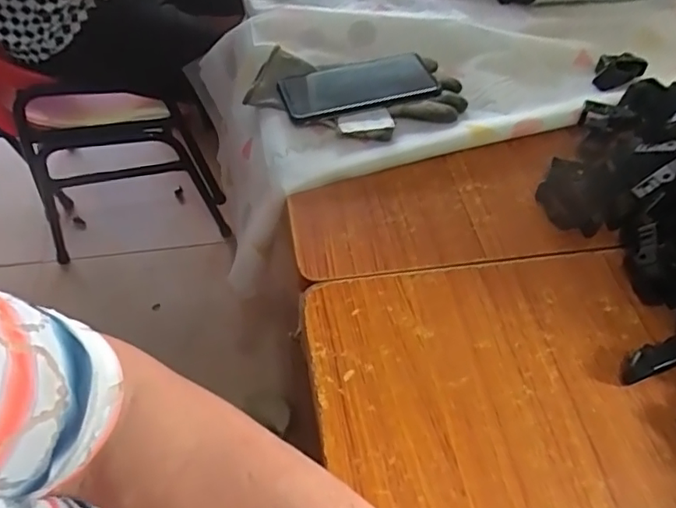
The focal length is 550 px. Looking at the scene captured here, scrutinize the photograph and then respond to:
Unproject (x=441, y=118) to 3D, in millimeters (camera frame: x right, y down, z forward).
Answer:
(105, -136, 554)

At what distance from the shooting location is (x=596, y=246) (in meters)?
0.479

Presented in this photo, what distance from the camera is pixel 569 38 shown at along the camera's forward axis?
0.646 metres

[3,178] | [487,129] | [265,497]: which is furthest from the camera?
[3,178]

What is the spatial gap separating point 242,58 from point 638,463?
21.93 inches

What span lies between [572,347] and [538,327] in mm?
28

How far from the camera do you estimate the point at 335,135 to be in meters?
0.545

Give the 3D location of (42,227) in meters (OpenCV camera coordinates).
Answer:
(-0.680, -0.062, 1.266)

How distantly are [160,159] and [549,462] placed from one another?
2.790 ft

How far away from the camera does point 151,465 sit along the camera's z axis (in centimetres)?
28.7

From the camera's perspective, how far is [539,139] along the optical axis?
54.7 cm

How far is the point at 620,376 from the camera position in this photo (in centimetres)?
40.5

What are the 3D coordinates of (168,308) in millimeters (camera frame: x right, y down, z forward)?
(-339, 108, 1100)

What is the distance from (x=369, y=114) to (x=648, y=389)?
0.344 m

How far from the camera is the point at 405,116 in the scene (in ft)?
1.831

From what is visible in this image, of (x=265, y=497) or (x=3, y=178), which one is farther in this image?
(x=3, y=178)

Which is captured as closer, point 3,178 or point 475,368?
point 475,368

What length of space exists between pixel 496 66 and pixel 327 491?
0.495 metres

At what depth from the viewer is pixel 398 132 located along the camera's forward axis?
541mm

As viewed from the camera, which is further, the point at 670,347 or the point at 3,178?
the point at 3,178

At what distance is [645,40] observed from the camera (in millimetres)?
650

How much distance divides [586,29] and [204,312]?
2.658 feet

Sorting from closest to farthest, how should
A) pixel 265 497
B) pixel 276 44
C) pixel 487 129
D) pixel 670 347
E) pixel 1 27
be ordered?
pixel 265 497
pixel 670 347
pixel 487 129
pixel 276 44
pixel 1 27
